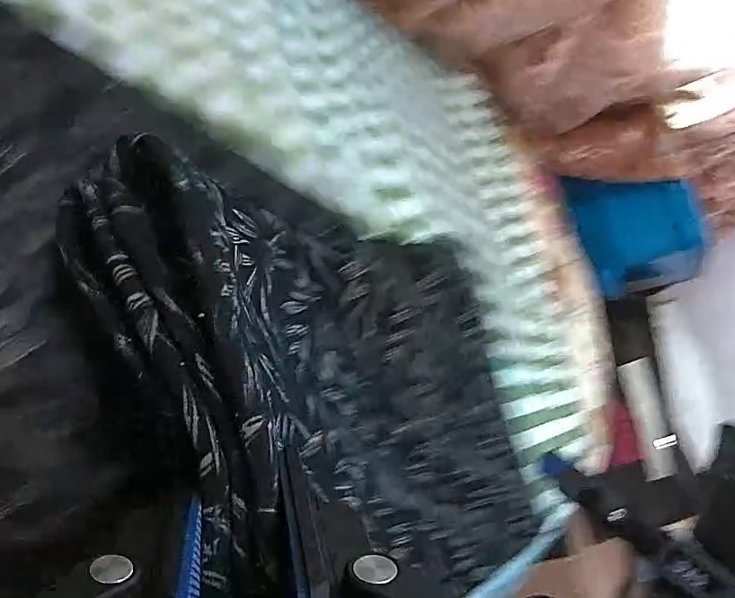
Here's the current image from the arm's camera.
Input: By what amount is the spot at (x=538, y=119) deeper than the spot at (x=5, y=333) (centimeters)? Number only.
Output: 73.6
Input: By what amount is the spot at (x=228, y=33) deeper than the spot at (x=142, y=453) (centimeters)? Number only.
Output: 17.1
Input: By what amount is the spot at (x=719, y=245) deeper than the spot at (x=120, y=578) (centimeters)? Number only.
Output: 119.0
Input: Using depth, how far is the spot at (x=120, y=578) from the spot at (x=228, y=33) (centimeters)? Number only.
Output: 32.1
Input: How far does the spot at (x=5, y=333) sit from the spot at (x=531, y=75) (centimeters)? Number only.
Output: 80.4
